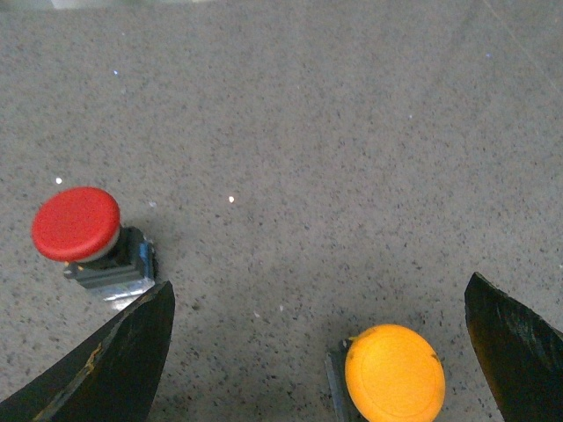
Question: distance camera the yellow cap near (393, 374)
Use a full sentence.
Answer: From the viewpoint of this photo, the yellow cap near (393, 374) is 0.119m away.

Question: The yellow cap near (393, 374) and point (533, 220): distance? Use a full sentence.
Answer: The yellow cap near (393, 374) and point (533, 220) are 0.211m apart.

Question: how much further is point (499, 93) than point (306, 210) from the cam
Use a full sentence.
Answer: The depth of point (499, 93) exceeds that of point (306, 210) by 0.087m.

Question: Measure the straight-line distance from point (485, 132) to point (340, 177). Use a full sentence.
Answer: The actual distance between point (485, 132) and point (340, 177) is close to 0.146m.

